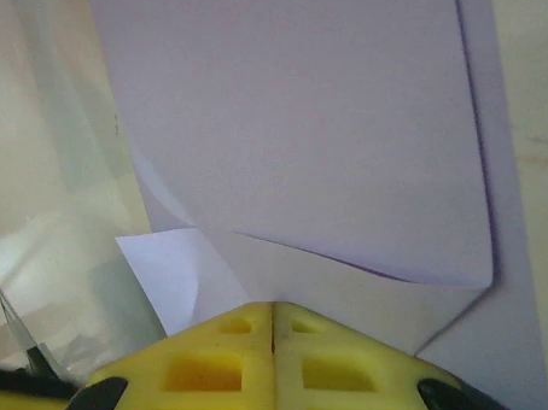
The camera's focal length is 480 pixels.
distance camera to the paper near (235,270) (m): 0.10
